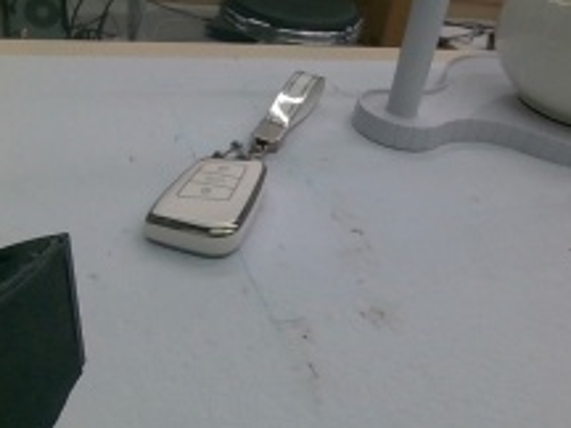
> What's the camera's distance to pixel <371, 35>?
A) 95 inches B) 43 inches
A) 95 inches
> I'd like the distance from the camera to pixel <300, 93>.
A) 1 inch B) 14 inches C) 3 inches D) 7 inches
B) 14 inches
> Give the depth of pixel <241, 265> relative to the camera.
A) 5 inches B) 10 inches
B) 10 inches
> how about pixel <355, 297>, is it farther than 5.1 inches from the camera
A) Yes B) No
A) Yes
